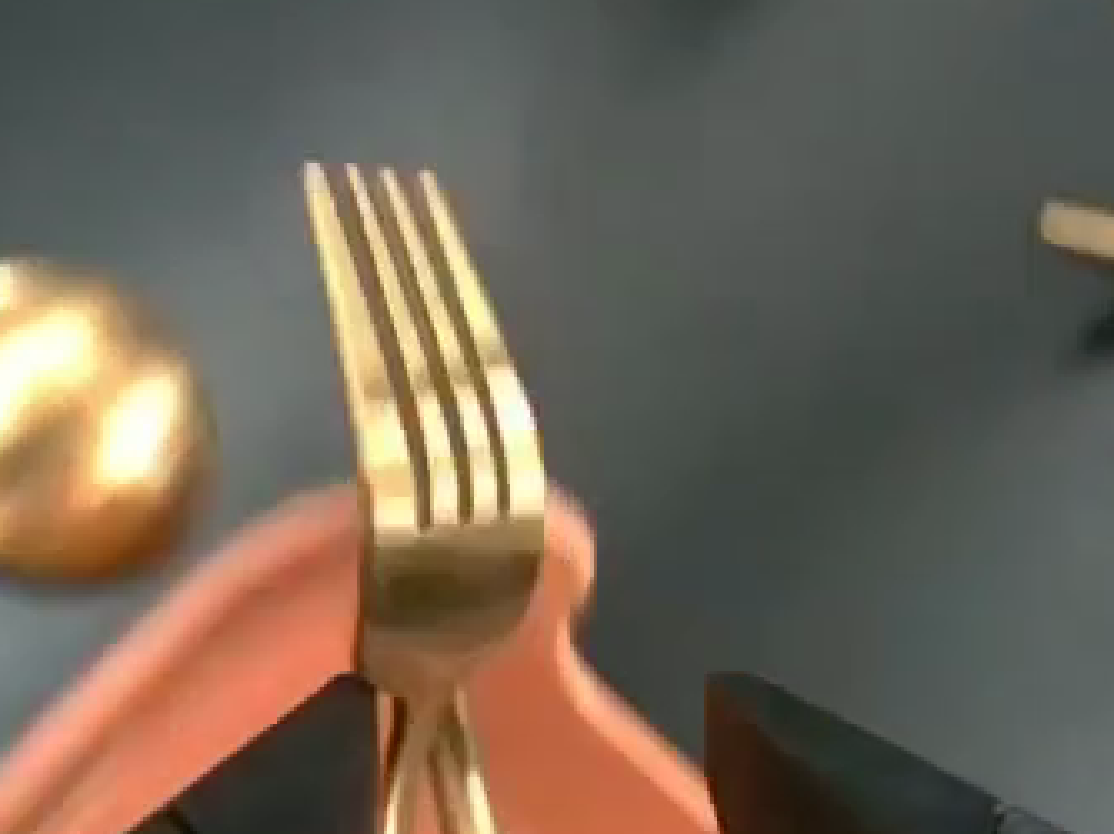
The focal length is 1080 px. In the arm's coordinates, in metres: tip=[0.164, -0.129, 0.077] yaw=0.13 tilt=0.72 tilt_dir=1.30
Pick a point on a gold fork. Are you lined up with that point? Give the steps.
Gold fork: at (435, 455)
Spot straight below the gripper: (350, 785)
Gap right in the picture ≈ -0.016 m (as if seen from straight overhead; perspective puts the point's pixel right of the landing spot)
Gap up in the picture ≈ 0.021 m
Picture right, in the arm's axes = (cos(yaw), sin(yaw)) = (cos(0.13), sin(0.13)) = (0.992, 0.130)
Picture up, in the arm's axes = (-sin(yaw), cos(yaw)) = (-0.130, 0.992)
Move = gap right × picture right + gap up × picture up = -0.016 × (0.992, 0.130) + 0.021 × (-0.130, 0.992) = (-0.019, 0.019) m
Target = tip + move = (0.164, -0.129) + (-0.019, 0.019) = (0.145, -0.110) m
Length of the move = √((-0.019)² + 0.019²) = 0.027 m
Lined up (within 0.02 m)? 0.027 ≥ 0.02, so no
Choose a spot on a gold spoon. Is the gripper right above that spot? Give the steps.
Gold spoon: at (38, 425)
Spot straight below the gripper: (350, 785)
Gap right in the picture ≈ -0.055 m
Gap up in the picture ≈ 0.055 m
Picture right, in the arm's axes = (cos(yaw), sin(yaw)) = (cos(0.13), sin(0.13)) = (0.992, 0.130)
Picture up, in the arm's axes = (-sin(yaw), cos(yaw)) = (-0.130, 0.992)
Move = gap right × picture right + gap up × picture up = -0.055 × (0.992, 0.130) + 0.055 × (-0.130, 0.992) = (-0.062, 0.047) m
Target = tip + move = (0.164, -0.129) + (-0.062, 0.047) = (0.102, -0.082) m
Length of the move = √((-0.062)² + 0.047²) = 0.078 m
Lined up (within 0.02 m)? 0.078 ≥ 0.02, so no
